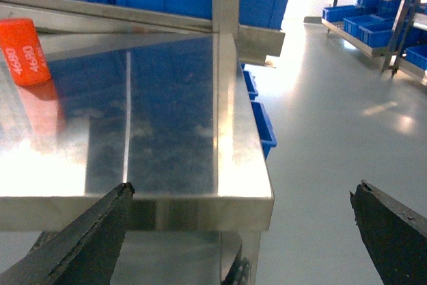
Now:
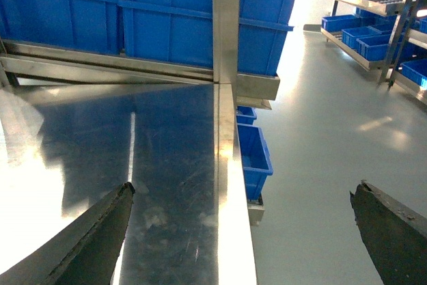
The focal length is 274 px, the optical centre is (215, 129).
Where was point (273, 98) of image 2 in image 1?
[278, 54]
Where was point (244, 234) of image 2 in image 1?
[252, 142]
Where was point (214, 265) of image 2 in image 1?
[213, 169]
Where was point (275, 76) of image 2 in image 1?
[280, 29]
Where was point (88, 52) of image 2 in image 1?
[74, 0]
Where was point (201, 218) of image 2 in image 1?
[197, 129]
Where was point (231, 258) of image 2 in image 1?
[235, 163]
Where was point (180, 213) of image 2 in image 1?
[170, 125]
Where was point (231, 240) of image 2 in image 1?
[235, 147]
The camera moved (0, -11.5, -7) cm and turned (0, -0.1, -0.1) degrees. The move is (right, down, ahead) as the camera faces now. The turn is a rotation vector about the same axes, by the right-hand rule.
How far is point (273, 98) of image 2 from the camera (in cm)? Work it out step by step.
Match in image 1: (278, 54)
Lens distortion: small
Without the rotation = (278, 54) rotated by (0, 0.1, 0.1) degrees = (279, 54)
Shift in y = 54 - 98 = -44 px
Pixels from centre = 54 - 129 = -75 px
Depth = (focal length * move down - pixels from centre * move ahead) / shift = (274 * (-11.5) - (-75) * (-7)) / (-44) = (-3151 - 525) / (-44) = -3676 / (-44) = 83.5 cm
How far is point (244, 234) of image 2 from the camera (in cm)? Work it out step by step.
Match in image 1: (252, 142)
Lens distortion: small
Without the rotation = (252, 142) rotated by (0, 0.1, 0.1) degrees = (252, 142)
Shift in y = 142 - 234 = -92 px
Pixels from centre = 142 - 129 = 13 px
Depth = (focal length * move down - pixels from centre * move ahead) / shift = (274 * (-11.5) - 13 * (-7)) / (-92) = (-3151 - (-91)) / (-92) = -3060 / (-92) = 33.3 cm
